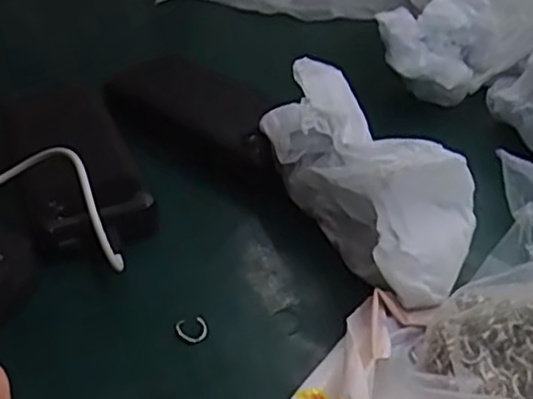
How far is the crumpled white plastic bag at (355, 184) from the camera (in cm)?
38.0
